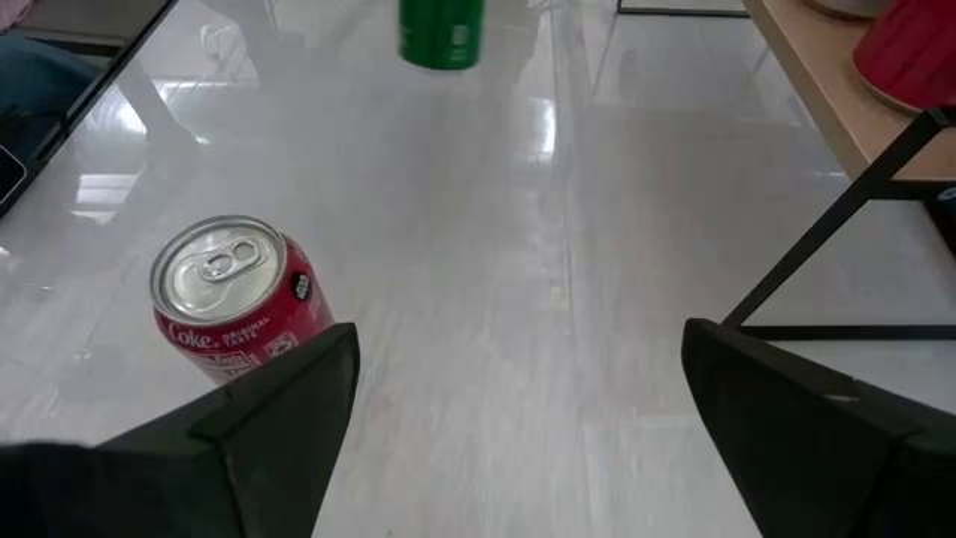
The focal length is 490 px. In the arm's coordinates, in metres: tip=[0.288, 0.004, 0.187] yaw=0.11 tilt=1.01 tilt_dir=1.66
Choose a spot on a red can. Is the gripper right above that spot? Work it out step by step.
Red can: pixel (232, 305)
Spot straight below the gripper: (484, 520)
Offset right in the image ≈ -0.105 m
Offset up in the image ≈ 0.052 m
Image right, in the arm's axes = (cos(yaw), sin(yaw)) = (cos(0.11), sin(0.11)) = (0.994, 0.110)
Image up, in the arm's axes = (-sin(yaw), cos(yaw)) = (-0.110, 0.994)
Move = offset right × image right + offset up × image up = -0.105 × (0.994, 0.110) + 0.052 × (-0.110, 0.994) = (-0.110, 0.040) m
New position = tip + move = (0.288, 0.004) + (-0.110, 0.040) = (0.178, 0.044) m
Length of the move = √((-0.110)² + 0.040²) = 0.117 m
Lined up (within 0.02 m)? 0.117 ≥ 0.02, so no
